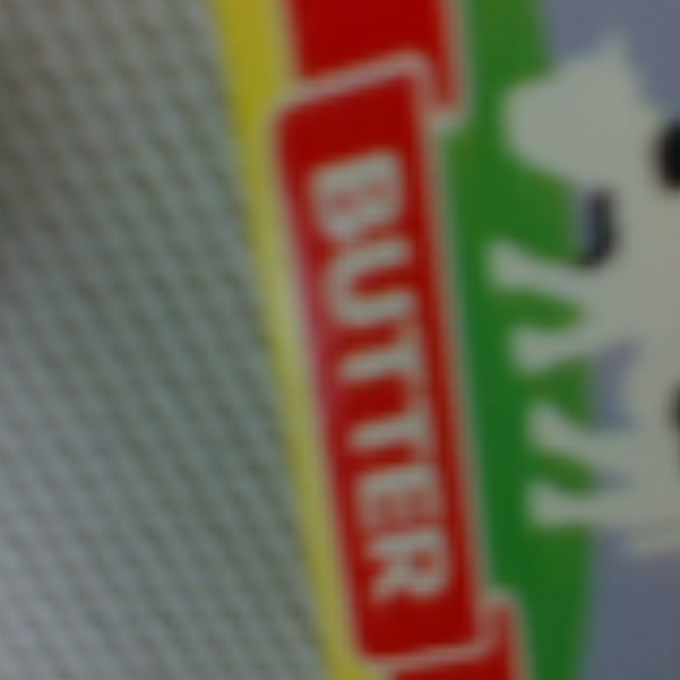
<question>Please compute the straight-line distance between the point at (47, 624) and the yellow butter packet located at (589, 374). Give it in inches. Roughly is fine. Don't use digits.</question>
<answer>two inches</answer>
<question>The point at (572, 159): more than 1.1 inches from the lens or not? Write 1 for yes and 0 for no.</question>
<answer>1</answer>
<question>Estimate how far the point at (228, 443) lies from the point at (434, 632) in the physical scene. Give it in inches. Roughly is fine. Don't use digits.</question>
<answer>one inch</answer>
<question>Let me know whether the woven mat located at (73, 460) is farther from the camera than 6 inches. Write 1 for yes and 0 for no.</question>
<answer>0</answer>
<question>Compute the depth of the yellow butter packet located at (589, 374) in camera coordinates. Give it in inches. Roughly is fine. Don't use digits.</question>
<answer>two inches</answer>
